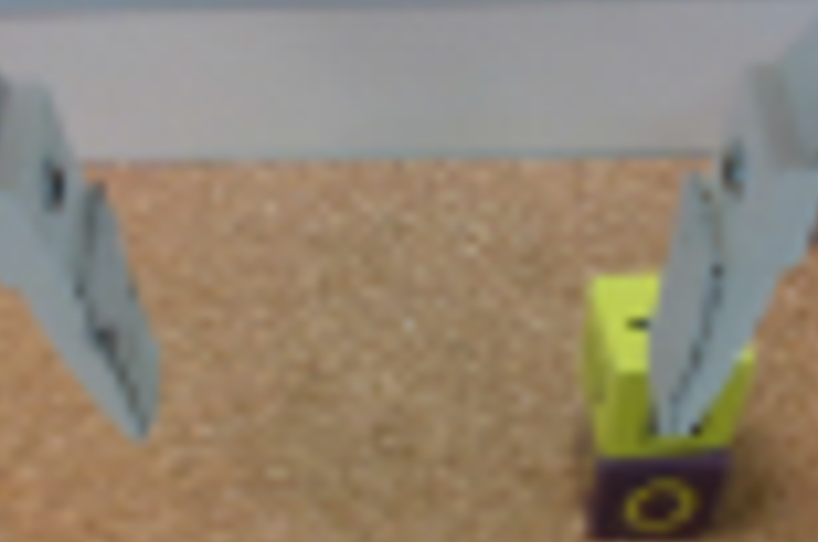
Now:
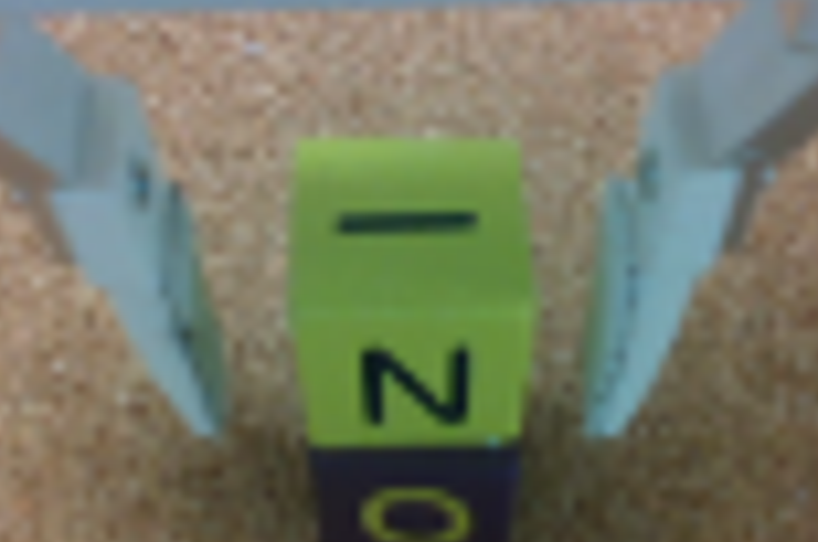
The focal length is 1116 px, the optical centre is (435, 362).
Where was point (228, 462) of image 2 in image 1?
[514, 487]
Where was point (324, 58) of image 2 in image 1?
[508, 226]
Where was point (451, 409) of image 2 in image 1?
[693, 425]
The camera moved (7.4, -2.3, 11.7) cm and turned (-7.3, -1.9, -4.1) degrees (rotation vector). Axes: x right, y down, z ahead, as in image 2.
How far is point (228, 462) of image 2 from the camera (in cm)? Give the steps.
Same point in image 1: (514, 487)
Lens distortion: small
With the camera's turn undone = (514, 487) rotated by (7.3, 1.9, 4.1) degrees = (547, 351)
Shift in x = 547 - 228 = 319 px
Pixels from centre = 547 - 435 = 112 px
Depth = (focal length * move right - pixels from centre * move ahead) / shift = (1116 * 7.4 - 112 * 11.7) / 319 = (8258.4 - 1310.4) / 319 = 6948 / 319 = 21.8 cm
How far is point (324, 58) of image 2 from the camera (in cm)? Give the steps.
Same point in image 1: (508, 226)
Lens distortion: small
With the camera's turn undone = (508, 226) rotated by (7.3, 1.9, 4.1) degrees = (562, 85)
Shift in x = 562 - 324 = 238 px
Pixels from centre = 562 - 435 = 127 px
Depth = (focal length * move right - pixels from centre * move ahead) / shift = (1116 * 7.4 - 127 * 11.7) / 238 = (8258.4 - 1485.9) / 238 = 6772.5 / 238 = 28.5 cm
